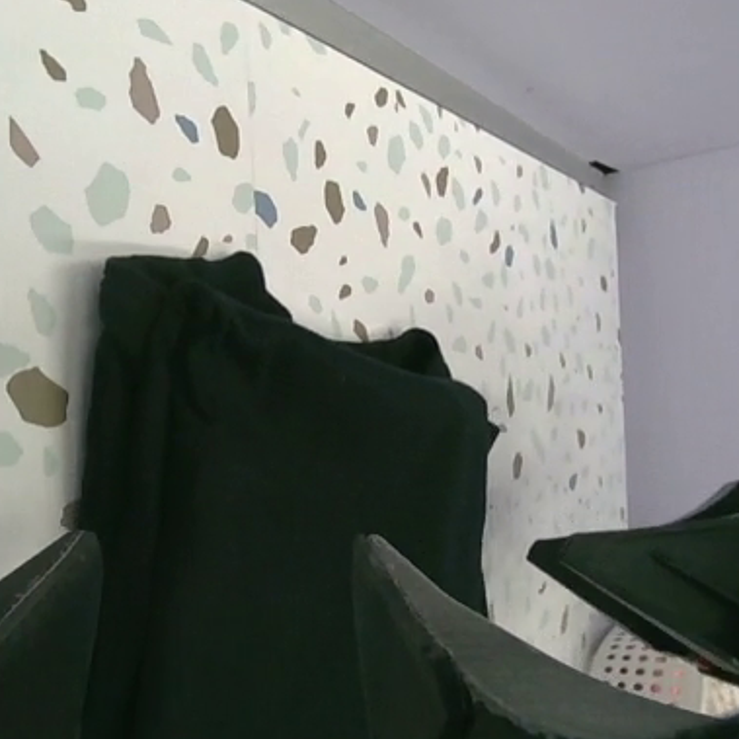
- fingertip plane to the black cloth at (250, 445) (cm): 8
